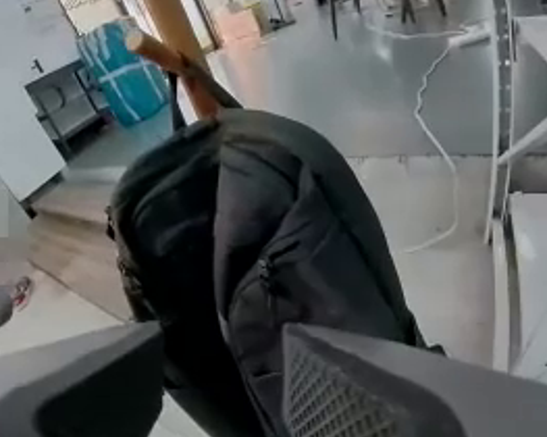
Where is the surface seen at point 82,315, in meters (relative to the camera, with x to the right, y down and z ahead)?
(-0.832, 0.456, 1.220)

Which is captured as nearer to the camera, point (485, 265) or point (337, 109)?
point (485, 265)

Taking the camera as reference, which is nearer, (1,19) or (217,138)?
(217,138)

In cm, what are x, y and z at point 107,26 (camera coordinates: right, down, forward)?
(-132.3, -154.4, 199.1)

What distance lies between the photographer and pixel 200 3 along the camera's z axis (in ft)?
13.876

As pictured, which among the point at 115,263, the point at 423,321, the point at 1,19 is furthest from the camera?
the point at 1,19

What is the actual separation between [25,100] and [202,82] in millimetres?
2665

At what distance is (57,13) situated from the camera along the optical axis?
222.9 centimetres

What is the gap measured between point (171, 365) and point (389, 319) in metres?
0.243

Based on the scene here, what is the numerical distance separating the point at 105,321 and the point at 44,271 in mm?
715

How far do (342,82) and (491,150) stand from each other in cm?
100.0

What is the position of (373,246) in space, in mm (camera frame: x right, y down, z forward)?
(71, 21, 222)

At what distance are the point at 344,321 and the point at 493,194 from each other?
812 millimetres

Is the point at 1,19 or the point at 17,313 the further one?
the point at 1,19

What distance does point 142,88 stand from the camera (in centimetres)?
237.2

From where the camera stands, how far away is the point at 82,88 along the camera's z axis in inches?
99.79

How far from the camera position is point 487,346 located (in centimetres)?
69.5

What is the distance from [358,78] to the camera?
1.573 meters

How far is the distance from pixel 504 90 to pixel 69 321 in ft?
5.701

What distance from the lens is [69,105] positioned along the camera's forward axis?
2428 millimetres

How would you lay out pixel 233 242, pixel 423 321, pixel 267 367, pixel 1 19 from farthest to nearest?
pixel 1 19, pixel 423 321, pixel 267 367, pixel 233 242

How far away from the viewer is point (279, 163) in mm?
205

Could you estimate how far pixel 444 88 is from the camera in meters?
1.176
